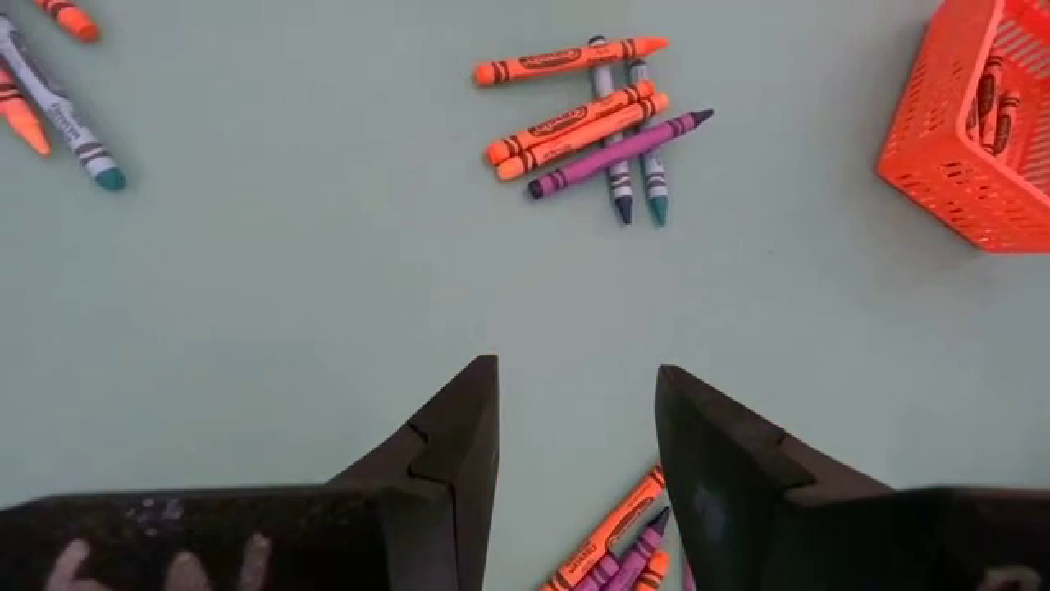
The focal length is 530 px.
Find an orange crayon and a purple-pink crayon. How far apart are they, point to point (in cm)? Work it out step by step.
Orange crayon: at (566, 145), depth ≈ 23.5 cm
Purple-pink crayon: at (632, 565), depth ≈ 21.8 cm
Offset across the image ≈ 18.0 cm
Depth offset = 23.5 − 21.8 = 1.7 cm
Distance = √(offset across the image² + depth offset²) = √(18.0² + 1.7²) = 18.1 cm
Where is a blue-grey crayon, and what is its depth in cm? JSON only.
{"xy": [620, 194], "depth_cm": 24.3}
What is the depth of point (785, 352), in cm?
26.2
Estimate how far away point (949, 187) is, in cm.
27.4
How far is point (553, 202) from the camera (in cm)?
24.1
